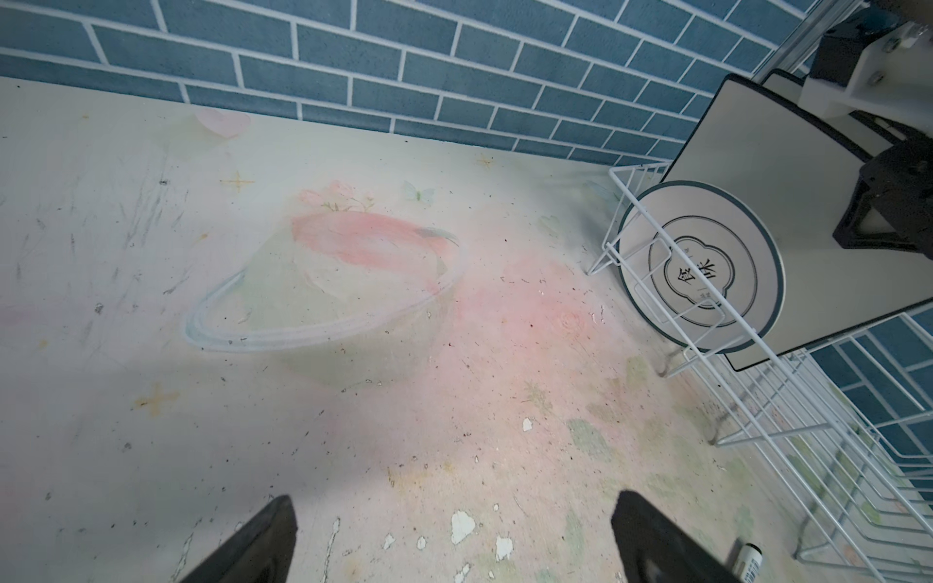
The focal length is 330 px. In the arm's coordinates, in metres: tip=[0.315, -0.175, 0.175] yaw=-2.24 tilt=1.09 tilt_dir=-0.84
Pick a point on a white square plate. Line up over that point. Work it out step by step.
White square plate: at (756, 151)
Where the gripper would land: (372, 539)
Offset right in the picture ~ 0.314 m
Offset up in the picture ~ 0.301 m
Picture right, in the arm's axes = (cos(yaw), sin(yaw)) = (cos(-2.24), sin(-2.24)) = (-0.620, -0.784)
Picture up, in the arm's axes = (-sin(yaw), cos(yaw)) = (0.784, -0.620)
Move = offset right * picture right + offset up * picture up = 0.314 * (-0.620, -0.784) + 0.301 * (0.784, -0.620) = (0.041, -0.433) m
New position = tip + move = (0.315, -0.175) + (0.041, -0.433) = (0.356, -0.608) m
Distance to move = sqrt(0.041**2 + (-0.433)**2) = 0.435 m
Already lined up (within 0.02 m)? 0.435 >= 0.02, so no
